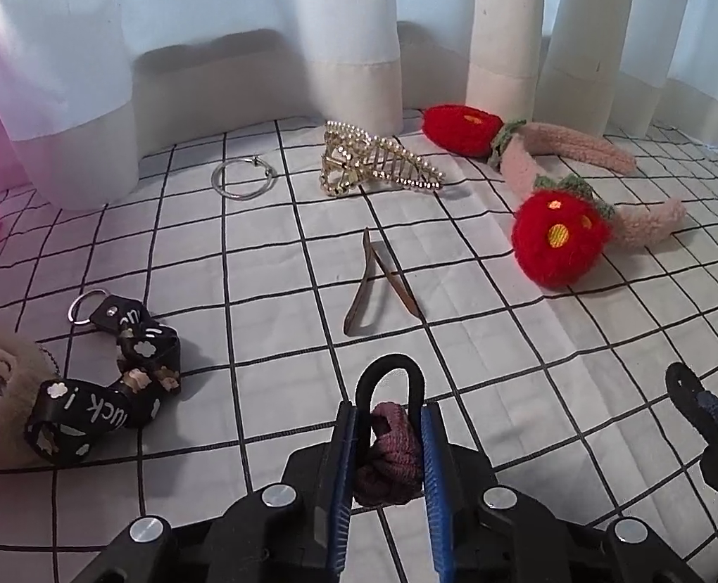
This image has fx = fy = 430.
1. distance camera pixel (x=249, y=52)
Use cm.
32.4 cm
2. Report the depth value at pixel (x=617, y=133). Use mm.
399 mm
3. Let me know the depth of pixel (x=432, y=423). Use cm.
10.7 cm
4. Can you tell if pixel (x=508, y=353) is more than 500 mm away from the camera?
no
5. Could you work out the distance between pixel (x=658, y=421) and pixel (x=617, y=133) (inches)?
14.3 in
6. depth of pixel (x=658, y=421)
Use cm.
16.9 cm
